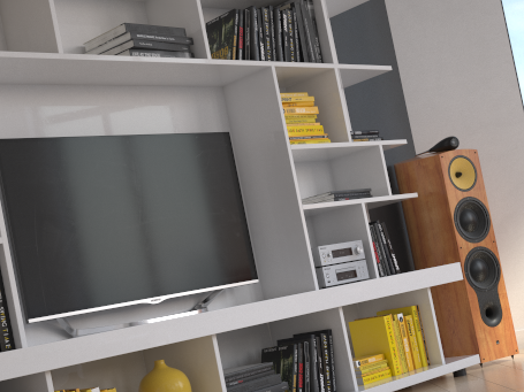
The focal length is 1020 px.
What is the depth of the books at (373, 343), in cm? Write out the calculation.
Endpoints: (379, 316), (392, 375)
Actual span: about 25.9 cm
Span in pixels = sqrt((392 - 379)^2 + (375 - 316)^2) = 60 px
Distance = focal length * actual span / span in pixels = 1020 * 25.9 / 60 = 440.3 cm
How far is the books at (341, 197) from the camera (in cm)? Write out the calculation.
Endpoints: (302, 200), (371, 191)
Actual span: about 30.8 cm
Span in pixels = sqrt((371 - 302)^2 + (200 - 191)^2) = 70 px
Distance = focal length * actual span / span in pixels = 1020 * 30.8 / 70 = 448.8 cm
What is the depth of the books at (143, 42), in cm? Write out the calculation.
Endpoints: (84, 44), (190, 48)
Actual span: about 40.9 cm
Span in pixels = sqrt((190 - 84)^2 + (48 - 44)^2) = 106 px
Distance = focal length * actual span / span in pixels = 1020 * 40.9 / 106 = 393.6 cm
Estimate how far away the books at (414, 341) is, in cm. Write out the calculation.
Endpoints: (398, 307), (410, 369)
Actual span: about 28.2 cm
Span in pixels = sqrt((410 - 398)^2 + (369 - 307)^2) = 63 px
Distance = focal length * actual span / span in pixels = 1020 * 28.2 / 63 = 456.6 cm
